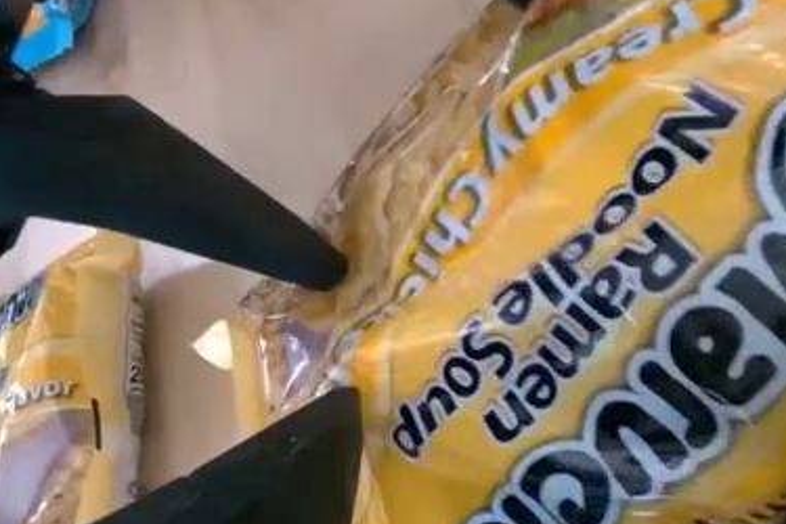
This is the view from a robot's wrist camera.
Is the yellow Maruchan packet seen at (711,175) less than 3 cm from the gripper's fingertips? Return a boolean.

False

